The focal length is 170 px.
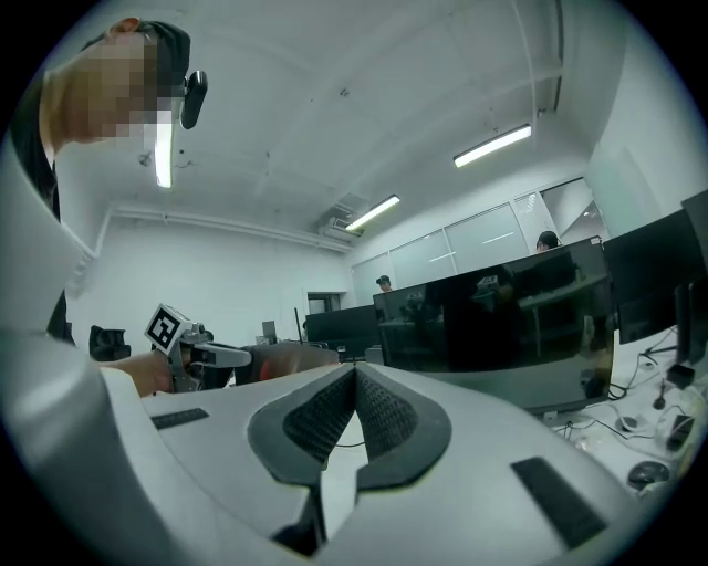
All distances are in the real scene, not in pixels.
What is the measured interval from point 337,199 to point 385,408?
145.20 inches

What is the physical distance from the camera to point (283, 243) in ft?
10.938

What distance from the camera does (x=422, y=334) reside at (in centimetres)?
42.7

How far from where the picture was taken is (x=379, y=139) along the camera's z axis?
7.195ft

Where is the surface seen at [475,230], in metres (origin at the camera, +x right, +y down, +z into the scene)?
(1.952, -0.812, 2.350)

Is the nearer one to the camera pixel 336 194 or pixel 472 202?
pixel 472 202

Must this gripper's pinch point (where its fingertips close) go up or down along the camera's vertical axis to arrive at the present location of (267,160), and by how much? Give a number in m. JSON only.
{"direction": "up", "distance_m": 1.798}

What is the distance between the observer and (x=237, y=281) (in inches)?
98.95

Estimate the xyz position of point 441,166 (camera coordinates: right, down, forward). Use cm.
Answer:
(165.8, -220.3, 266.1)

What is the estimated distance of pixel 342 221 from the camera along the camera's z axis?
3590mm

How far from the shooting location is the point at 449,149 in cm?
241.2

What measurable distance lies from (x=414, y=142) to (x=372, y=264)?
8.454 feet

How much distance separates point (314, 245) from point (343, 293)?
1461 mm

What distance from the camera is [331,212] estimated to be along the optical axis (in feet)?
12.288

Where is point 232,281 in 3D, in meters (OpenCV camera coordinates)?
(-2.098, 0.027, 2.459)

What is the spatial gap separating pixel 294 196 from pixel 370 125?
185.9cm

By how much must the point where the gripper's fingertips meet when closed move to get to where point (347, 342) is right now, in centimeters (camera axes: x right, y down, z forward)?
(-5.6, 40.9, 108.3)

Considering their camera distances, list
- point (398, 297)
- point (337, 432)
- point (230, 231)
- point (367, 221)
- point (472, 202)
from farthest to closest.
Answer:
point (367, 221) > point (230, 231) > point (472, 202) > point (398, 297) > point (337, 432)

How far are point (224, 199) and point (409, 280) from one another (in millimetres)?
3866

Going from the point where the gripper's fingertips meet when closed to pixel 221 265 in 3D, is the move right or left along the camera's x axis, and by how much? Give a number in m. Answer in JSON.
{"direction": "left", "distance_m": 2.261}

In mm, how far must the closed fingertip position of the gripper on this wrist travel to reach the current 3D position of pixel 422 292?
376

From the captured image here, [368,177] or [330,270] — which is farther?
[330,270]

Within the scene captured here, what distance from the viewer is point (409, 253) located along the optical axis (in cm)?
319.8

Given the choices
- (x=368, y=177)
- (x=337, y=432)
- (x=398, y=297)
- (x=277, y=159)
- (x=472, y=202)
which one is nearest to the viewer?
(x=337, y=432)

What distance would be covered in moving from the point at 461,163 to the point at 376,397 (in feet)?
9.161

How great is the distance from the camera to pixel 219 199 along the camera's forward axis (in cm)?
238.3

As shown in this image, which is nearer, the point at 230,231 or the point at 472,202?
the point at 472,202
